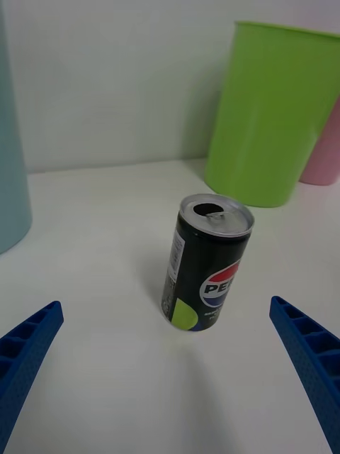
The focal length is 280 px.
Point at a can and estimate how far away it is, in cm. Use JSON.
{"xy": [208, 262], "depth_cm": 18.6}
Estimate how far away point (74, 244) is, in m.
0.297
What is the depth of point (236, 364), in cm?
21.0
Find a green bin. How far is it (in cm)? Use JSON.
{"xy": [276, 110], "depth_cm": 34.6}
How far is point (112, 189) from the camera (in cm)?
40.2
